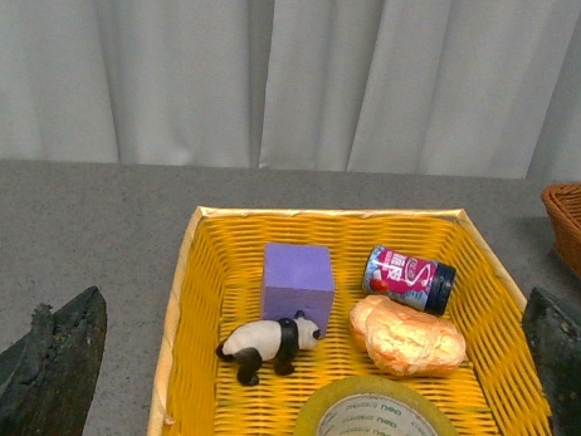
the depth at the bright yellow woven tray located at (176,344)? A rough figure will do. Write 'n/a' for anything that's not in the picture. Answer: 36 cm.
